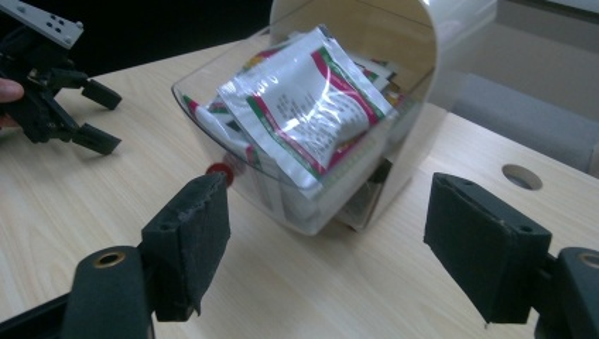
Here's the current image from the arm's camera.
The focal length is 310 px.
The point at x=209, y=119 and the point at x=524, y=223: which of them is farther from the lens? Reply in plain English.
Measured from the camera, the farther of the point at x=209, y=119 and the point at x=524, y=223 is the point at x=209, y=119.
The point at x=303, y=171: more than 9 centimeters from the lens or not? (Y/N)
Y
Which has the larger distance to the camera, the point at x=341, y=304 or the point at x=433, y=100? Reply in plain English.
Ranking the point at x=341, y=304 and the point at x=433, y=100 by depth, the farther comes out as the point at x=341, y=304.
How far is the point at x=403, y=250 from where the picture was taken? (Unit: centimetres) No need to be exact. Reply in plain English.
The point at x=403, y=250 is at a depth of 29 centimeters.
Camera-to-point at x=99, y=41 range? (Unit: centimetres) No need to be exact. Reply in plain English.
The point at x=99, y=41 is at a depth of 69 centimeters.
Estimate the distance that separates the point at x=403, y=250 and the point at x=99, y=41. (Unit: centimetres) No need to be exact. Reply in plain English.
Straight-line distance, the point at x=403, y=250 to the point at x=99, y=41: 78 centimeters.
